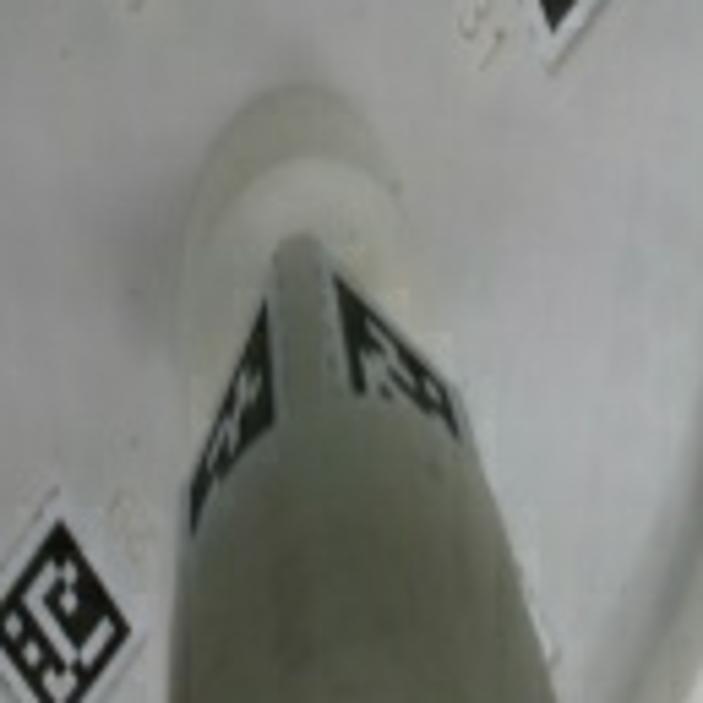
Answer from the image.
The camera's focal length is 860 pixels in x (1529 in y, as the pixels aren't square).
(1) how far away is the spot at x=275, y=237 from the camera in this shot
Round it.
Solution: Depth: 15 cm.
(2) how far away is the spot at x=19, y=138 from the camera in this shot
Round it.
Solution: Depth: 15 cm.
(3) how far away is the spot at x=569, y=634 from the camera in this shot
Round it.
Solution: Depth: 19 cm.
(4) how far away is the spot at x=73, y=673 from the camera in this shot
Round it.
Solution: Depth: 17 cm.
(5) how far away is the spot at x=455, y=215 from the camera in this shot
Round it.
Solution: Depth: 16 cm.
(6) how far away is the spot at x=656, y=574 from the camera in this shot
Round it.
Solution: Depth: 19 cm.
